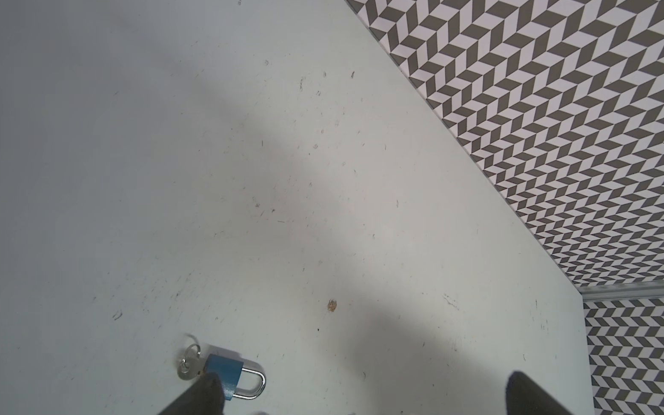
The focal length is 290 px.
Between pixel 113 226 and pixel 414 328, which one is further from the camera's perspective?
pixel 414 328

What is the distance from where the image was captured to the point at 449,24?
429mm

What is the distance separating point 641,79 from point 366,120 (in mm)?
406

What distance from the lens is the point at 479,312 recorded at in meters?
0.424

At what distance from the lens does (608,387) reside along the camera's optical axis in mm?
638

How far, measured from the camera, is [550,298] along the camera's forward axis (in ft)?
1.953

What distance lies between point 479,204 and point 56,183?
1.806 ft

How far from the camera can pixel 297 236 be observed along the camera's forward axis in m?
0.281

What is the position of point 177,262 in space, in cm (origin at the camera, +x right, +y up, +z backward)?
(-11.1, -3.9, -21.9)

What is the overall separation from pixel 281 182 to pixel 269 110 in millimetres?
73

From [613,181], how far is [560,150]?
0.126m

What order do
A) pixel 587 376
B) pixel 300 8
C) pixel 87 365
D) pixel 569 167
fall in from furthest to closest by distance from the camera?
pixel 587 376, pixel 569 167, pixel 300 8, pixel 87 365

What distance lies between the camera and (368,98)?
0.404 m

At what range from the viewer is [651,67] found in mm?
370

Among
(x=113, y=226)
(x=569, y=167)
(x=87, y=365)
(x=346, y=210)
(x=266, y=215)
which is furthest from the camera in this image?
(x=569, y=167)

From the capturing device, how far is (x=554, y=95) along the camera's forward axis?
0.442 m

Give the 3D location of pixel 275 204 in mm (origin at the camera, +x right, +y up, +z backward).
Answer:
(-51, 1, -278)

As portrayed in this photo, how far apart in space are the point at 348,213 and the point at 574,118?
0.437 metres

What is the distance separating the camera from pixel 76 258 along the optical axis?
19.1 centimetres

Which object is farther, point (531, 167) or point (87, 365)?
point (531, 167)

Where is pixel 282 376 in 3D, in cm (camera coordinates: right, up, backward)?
(-4.1, -13.3, -23.6)

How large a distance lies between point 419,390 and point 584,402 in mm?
577

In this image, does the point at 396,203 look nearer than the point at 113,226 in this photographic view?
No
